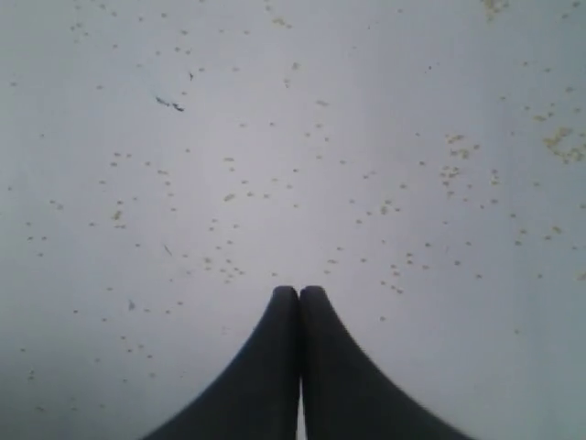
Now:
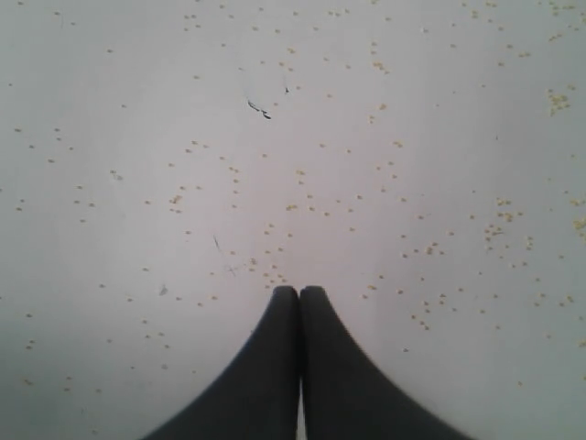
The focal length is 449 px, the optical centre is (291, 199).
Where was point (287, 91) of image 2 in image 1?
[191, 76]
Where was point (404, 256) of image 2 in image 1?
[355, 221]
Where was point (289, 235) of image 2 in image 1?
[234, 226]
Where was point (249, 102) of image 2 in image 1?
[157, 98]
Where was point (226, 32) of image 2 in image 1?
[114, 29]
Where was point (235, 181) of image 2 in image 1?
[167, 183]
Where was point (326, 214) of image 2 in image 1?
[265, 196]
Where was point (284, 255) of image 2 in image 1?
[234, 247]
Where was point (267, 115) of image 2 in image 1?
[179, 108]
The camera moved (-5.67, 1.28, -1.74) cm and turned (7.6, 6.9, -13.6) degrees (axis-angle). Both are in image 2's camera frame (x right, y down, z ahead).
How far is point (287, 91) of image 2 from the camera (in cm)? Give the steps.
Same point in image 1: (191, 76)
Lens distortion: small
With the camera's turn undone = (191, 76) rotated by (-7.6, -6.9, 13.6) degrees = (162, 109)
Disparity in x = 162 − 287 = -125 px
Pixels from centre = 162 − 291 = -129 px
Depth = (focal length × move right − pixels from centre × move ahead) / disparity = (449 × (-5.67) − (-129) × (-1.74)) / (-125) = (-2545.83 − 224.46) / (-125) = -2770.29 / (-125) = 22.2 cm
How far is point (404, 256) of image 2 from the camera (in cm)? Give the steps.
Same point in image 1: (355, 221)
Lens distortion: small
With the camera's turn undone = (355, 221) rotated by (-7.6, -6.9, 13.6) degrees = (287, 289)
Disparity in x = 287 − 404 = -117 px
Pixels from centre = 287 − 291 = -4 px
Depth = (focal length × move right − pixels from centre × move ahead) / disparity = (449 × (-5.67) − (-4) × (-1.74)) / (-117) = (-2545.83 − 6.96) / (-117) = -2552.79 / (-117) = 21.8 cm
